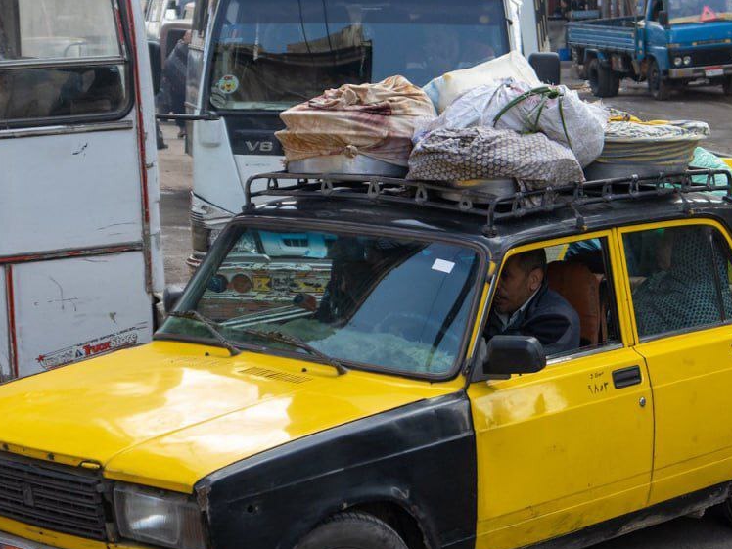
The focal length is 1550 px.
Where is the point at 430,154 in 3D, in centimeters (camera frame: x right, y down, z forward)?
(24, -45, 581)

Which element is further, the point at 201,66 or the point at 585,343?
the point at 201,66

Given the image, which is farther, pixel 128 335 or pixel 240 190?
pixel 240 190

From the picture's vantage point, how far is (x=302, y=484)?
4676mm

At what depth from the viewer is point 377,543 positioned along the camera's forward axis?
490 cm

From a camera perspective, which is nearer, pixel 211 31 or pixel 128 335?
pixel 128 335

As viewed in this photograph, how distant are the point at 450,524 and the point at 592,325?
1.11 m

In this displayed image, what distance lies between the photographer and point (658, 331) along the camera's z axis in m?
5.98

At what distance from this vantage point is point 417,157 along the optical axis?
5.87 m

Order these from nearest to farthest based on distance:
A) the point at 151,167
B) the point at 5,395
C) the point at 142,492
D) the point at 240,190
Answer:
the point at 142,492, the point at 5,395, the point at 151,167, the point at 240,190

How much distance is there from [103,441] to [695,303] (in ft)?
8.44

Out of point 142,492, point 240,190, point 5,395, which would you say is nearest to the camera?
point 142,492

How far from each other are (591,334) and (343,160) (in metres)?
1.24

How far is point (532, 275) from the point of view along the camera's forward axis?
567 centimetres

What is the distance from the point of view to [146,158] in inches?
333

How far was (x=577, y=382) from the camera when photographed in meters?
5.55

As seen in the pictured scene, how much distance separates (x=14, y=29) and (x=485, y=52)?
3.46m

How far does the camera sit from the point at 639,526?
19.5 feet

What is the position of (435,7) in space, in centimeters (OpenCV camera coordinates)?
(48, -182, 1066)

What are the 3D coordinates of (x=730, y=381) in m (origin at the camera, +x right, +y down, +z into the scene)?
(1.46, 0.43, 6.14)

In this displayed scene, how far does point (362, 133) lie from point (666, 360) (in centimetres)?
150

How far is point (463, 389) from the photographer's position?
17.1 feet

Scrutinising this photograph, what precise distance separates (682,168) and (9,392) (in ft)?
9.37
